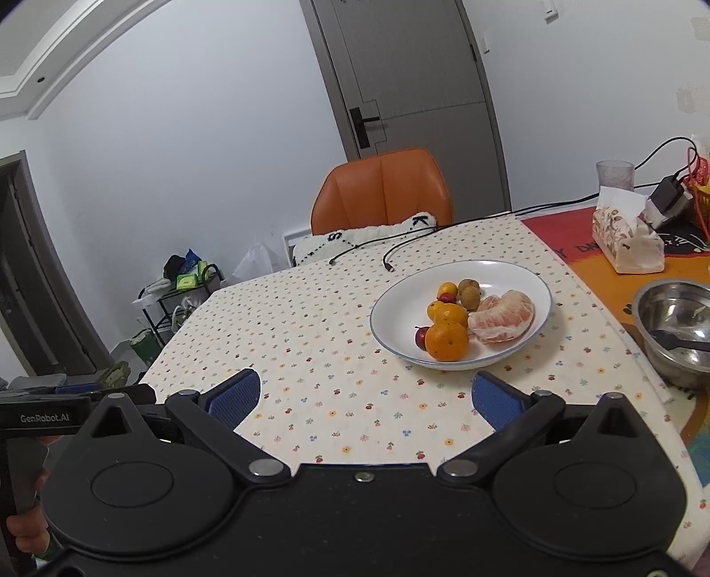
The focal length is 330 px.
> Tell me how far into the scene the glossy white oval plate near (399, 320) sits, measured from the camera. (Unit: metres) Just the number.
0.405
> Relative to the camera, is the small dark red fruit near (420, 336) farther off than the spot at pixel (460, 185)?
nope
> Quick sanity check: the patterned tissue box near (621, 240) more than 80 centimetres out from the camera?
nope
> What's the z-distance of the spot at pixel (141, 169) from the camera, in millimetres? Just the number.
1726
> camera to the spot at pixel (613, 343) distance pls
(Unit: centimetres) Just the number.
26.5
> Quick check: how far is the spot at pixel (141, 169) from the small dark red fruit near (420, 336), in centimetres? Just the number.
224.4
